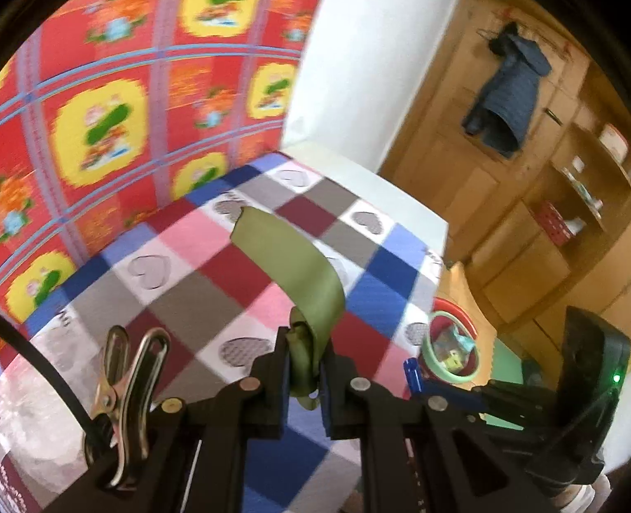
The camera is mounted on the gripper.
Hey, which is nearer the camera, the green ribbon at column 294, row 261 or the spot at column 452, row 370?
The green ribbon at column 294, row 261.
Do you think the spot at column 223, row 196 or the spot at column 262, row 261 is closer to the camera?
The spot at column 262, row 261.
Now find how far the green ribbon at column 294, row 261 is from the spot at column 129, row 274.
0.24 m.
How far off is the spot at column 97, row 296 from whoever took this picture?
0.20 m.
Of the spot at column 185, row 91 and the spot at column 412, row 146, which is a longer way from the camera?
The spot at column 412, row 146.
For the log: distance between the spot at column 452, row 370 and the spot at column 412, row 146?
1.42 m.
Give the depth of the spot at column 129, row 274 relative to the camera.
0.23 m.
